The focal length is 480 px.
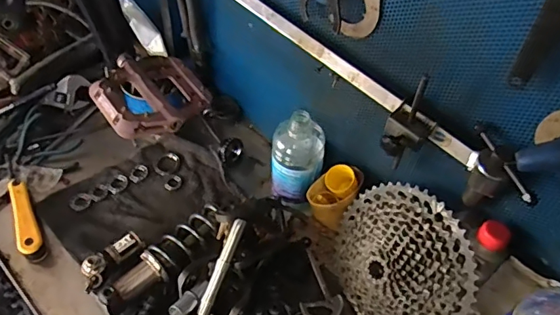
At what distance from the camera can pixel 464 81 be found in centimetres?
48.3

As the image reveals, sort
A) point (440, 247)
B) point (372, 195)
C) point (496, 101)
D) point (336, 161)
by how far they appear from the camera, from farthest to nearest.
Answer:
point (336, 161) → point (372, 195) → point (440, 247) → point (496, 101)

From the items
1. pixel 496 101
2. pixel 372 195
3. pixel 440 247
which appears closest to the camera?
pixel 496 101

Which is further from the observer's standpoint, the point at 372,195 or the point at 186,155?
the point at 186,155

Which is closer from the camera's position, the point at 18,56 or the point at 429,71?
the point at 429,71

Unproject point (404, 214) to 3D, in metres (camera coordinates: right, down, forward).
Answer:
(0.149, 0.069, 0.570)

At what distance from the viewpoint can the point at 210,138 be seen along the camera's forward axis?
822 mm

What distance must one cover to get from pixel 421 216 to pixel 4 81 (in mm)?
670

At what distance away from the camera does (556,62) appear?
0.405 m

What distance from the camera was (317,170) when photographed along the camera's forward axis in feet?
2.238

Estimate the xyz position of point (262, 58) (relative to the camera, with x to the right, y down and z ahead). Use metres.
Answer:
(-0.026, -0.148, 0.712)

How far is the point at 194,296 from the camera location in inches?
23.55

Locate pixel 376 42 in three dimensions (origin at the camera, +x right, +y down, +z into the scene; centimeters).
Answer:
(10.8, -12.8, 53.4)

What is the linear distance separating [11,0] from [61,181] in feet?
1.158

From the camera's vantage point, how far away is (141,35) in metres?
0.843

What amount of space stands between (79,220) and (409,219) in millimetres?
467

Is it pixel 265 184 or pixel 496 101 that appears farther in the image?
pixel 265 184

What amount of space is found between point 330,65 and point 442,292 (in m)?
0.290

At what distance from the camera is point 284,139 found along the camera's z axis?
0.649m

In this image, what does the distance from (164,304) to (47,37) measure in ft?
1.744

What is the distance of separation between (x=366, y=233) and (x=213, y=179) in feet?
0.905

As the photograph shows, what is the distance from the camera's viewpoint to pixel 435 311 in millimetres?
542

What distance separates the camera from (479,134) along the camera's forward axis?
0.485m
